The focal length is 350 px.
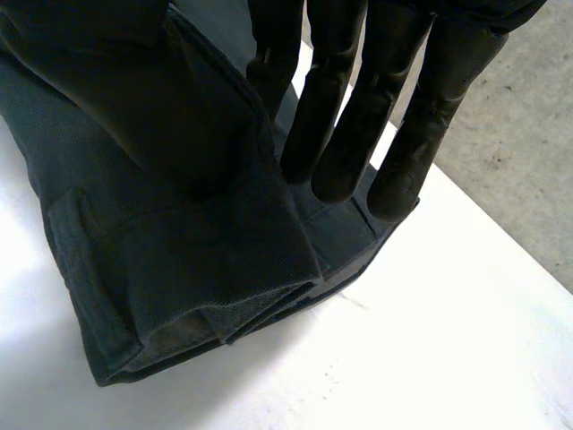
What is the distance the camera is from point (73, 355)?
122 millimetres

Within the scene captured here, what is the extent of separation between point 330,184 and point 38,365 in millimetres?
113

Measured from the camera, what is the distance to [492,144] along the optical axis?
0.600 m

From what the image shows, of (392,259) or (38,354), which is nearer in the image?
(38,354)

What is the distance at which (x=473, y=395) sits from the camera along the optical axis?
230mm

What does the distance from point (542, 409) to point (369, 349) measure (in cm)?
17.1

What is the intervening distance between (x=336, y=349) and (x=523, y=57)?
23.64 inches

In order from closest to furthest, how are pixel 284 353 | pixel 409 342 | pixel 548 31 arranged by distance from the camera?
pixel 284 353
pixel 409 342
pixel 548 31

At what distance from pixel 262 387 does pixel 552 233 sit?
61.5cm

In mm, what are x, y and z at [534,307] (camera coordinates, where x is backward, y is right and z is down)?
(-411, 295, 112)

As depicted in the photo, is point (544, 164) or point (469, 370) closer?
point (469, 370)

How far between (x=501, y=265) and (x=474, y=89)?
0.321 metres

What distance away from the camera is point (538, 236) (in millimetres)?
583

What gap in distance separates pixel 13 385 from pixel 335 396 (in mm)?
131

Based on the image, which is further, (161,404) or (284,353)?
(284,353)

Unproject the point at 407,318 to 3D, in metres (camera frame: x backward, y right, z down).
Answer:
(-0.250, 0.088, 0.076)

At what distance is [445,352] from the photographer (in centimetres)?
24.7

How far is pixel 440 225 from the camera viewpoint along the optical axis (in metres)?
0.422

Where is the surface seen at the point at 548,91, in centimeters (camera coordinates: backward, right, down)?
(-54.5, 41.4, -18.8)

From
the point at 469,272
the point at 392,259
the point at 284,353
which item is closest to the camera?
the point at 284,353

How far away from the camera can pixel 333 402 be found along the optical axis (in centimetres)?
16.8

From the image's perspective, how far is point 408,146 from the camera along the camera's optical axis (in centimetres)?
11.4

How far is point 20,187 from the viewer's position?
5.96 inches
